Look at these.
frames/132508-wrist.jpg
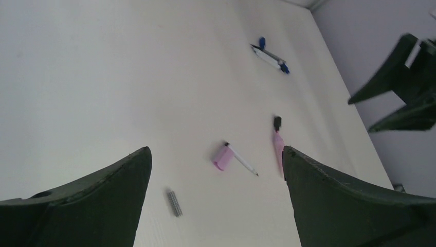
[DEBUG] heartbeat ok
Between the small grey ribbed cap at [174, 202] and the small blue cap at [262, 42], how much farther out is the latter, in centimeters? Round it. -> 26 centimetres
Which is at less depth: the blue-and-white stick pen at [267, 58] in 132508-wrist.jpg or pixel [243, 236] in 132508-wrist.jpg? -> Pixel [243, 236] in 132508-wrist.jpg
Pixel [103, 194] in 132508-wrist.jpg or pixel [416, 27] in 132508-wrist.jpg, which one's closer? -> Pixel [103, 194] in 132508-wrist.jpg
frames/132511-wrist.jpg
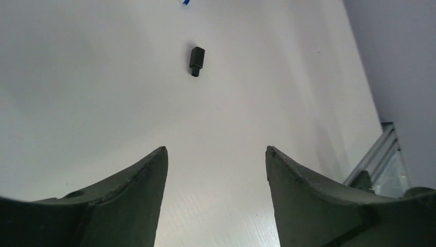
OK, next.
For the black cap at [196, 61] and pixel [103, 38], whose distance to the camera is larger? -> The black cap at [196, 61]
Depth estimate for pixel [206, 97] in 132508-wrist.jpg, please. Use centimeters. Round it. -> 41 centimetres
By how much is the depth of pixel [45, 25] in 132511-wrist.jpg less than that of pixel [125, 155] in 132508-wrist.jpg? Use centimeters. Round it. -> 12 centimetres
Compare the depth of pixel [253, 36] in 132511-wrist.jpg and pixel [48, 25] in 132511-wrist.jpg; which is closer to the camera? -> Pixel [48, 25] in 132511-wrist.jpg
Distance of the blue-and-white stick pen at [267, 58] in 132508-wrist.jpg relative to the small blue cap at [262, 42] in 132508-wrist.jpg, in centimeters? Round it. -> 5 centimetres
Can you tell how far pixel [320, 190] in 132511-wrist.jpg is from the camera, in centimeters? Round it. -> 8 centimetres
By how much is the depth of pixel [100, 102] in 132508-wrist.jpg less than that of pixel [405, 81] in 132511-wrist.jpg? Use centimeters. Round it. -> 21 centimetres
